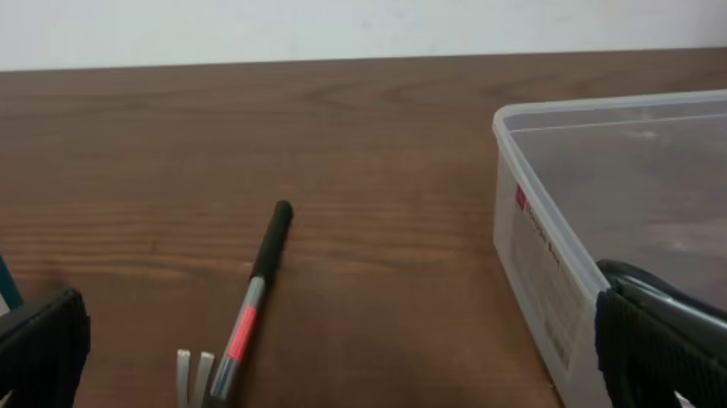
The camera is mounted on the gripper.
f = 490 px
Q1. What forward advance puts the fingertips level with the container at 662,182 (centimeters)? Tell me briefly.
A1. About 23.5 cm.

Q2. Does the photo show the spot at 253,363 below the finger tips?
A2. Yes.

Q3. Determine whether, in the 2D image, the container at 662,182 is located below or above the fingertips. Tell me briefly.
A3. The container at 662,182 appears above the fingertips in the 2D image.

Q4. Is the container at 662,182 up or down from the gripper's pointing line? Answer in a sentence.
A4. Move the gripper down.

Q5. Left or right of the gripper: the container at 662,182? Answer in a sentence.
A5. I'd say right.

